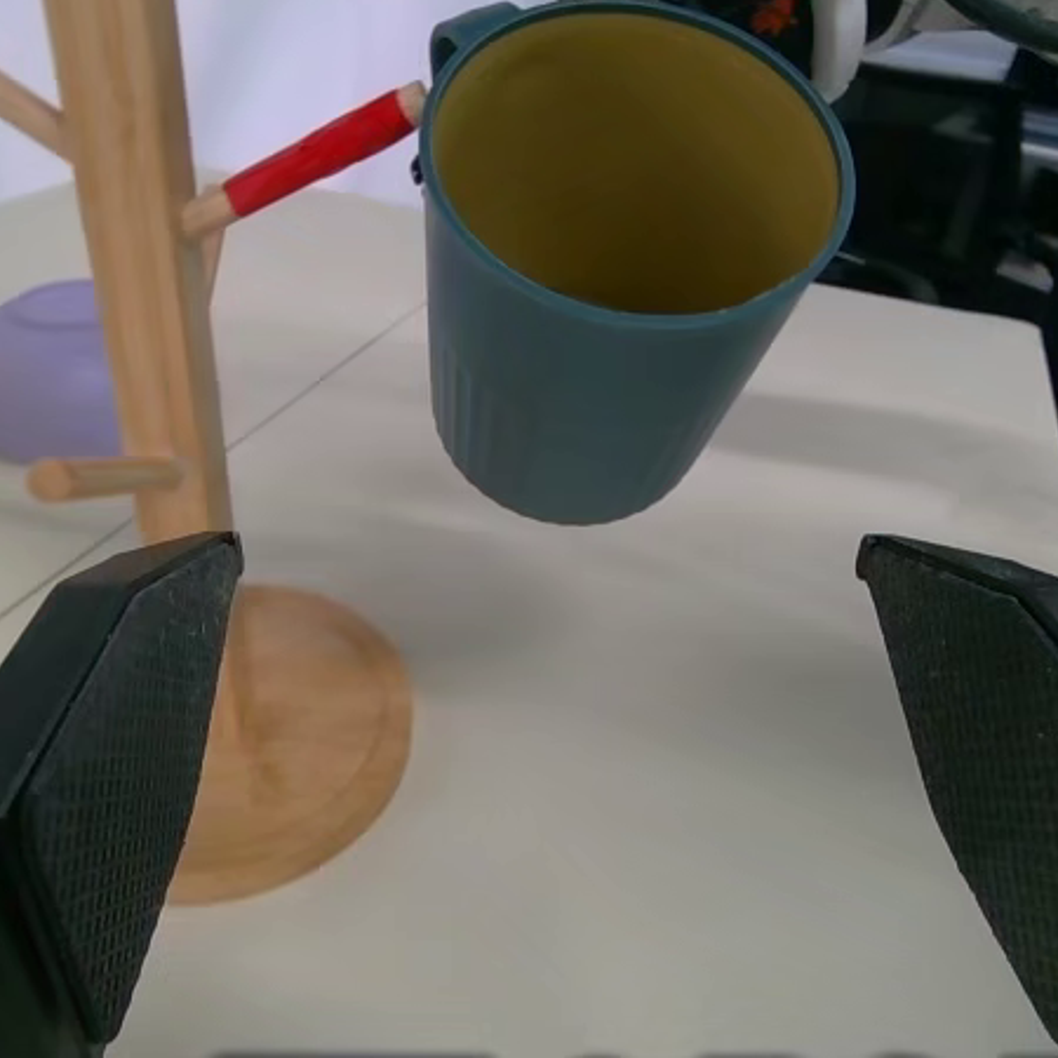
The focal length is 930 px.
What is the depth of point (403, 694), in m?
0.31
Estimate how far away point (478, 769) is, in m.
0.30
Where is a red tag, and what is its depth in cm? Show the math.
Location: (309, 153)
Edge pixels: (226, 201), (405, 111)
Size in the image = √((405 - 226)² + (201 - 111)²) = 200 px
True size ≈ 4.4 cm
Depth = focal length × true size / size in the image = 930 × 4.4 / 200 = 20.5 cm
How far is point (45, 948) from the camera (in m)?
0.06
